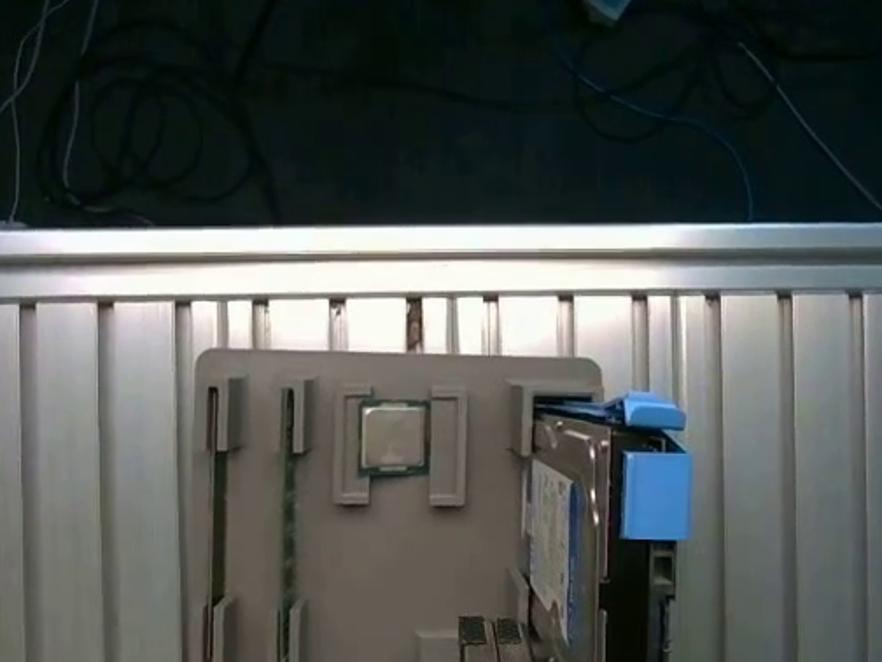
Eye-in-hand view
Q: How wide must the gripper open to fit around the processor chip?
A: 3.1 cm
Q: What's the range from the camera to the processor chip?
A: 34.6 cm
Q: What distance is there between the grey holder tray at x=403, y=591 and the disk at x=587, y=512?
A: 15.9 cm
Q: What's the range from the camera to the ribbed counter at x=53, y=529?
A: 35.4 cm
